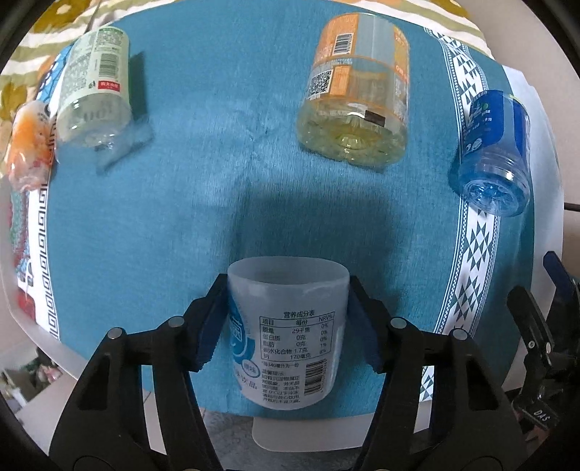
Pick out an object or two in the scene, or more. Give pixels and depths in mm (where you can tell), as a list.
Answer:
- pale white-blue labelled cup [290, 326]: 82 mm
- teal cloth [203, 202]: 136 mm
- orange bag [28, 144]

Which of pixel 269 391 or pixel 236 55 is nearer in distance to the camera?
pixel 269 391

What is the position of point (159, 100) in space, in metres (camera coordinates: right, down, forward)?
(-0.098, -0.092, 0.130)

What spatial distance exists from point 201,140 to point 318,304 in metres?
0.123

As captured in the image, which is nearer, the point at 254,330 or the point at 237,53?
the point at 254,330

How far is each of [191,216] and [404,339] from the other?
13.5 cm

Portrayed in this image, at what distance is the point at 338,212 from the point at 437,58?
7.66 inches

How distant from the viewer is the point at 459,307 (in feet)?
0.488

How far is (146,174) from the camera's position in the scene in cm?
13.3

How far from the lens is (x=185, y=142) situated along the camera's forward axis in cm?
13.4

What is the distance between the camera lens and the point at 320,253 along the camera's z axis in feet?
0.462

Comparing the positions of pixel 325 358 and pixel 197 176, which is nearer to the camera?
pixel 325 358

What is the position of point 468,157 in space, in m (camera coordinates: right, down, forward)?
(0.127, -0.046, 0.114)

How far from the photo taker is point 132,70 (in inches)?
4.98

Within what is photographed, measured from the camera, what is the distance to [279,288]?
0.269ft

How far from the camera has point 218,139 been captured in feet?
0.442

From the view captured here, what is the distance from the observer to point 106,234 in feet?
0.439

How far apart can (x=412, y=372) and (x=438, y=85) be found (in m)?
0.215
